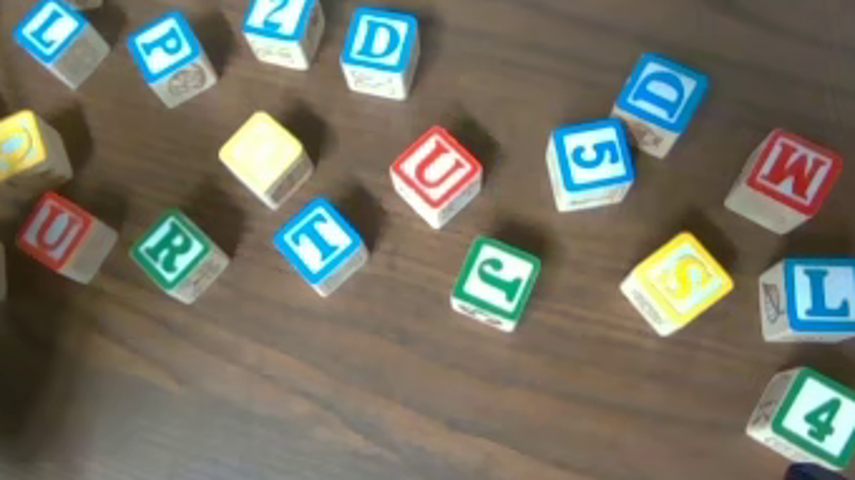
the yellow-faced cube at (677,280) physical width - 36 mm
